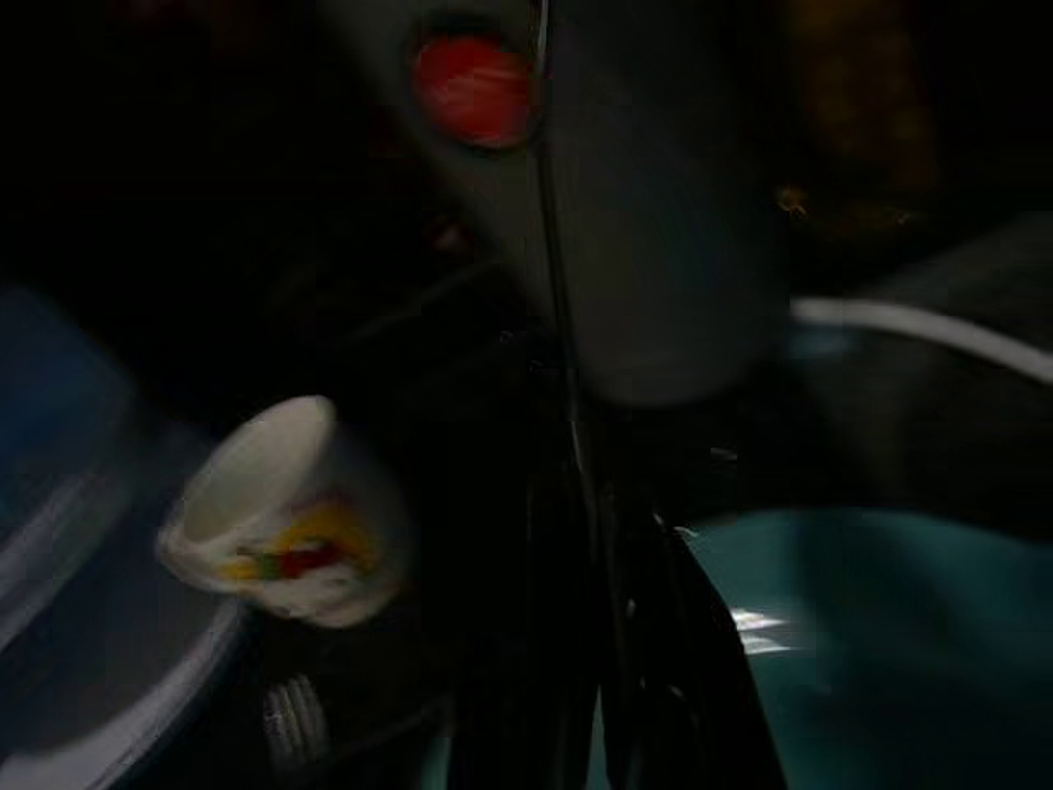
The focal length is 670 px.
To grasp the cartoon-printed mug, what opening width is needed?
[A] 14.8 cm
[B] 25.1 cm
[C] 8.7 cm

C

